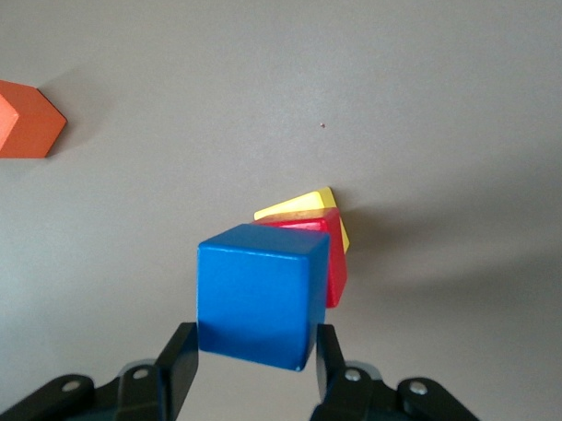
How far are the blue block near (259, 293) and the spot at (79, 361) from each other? 13 inches.
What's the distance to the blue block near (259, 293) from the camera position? 6 inches.
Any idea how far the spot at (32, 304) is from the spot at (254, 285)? 14 inches.
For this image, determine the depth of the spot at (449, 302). 11 inches.
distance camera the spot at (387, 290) 11 inches.
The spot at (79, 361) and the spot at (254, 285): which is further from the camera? The spot at (79, 361).
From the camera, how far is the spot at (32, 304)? 15 inches.
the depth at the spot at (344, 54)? 10 inches.
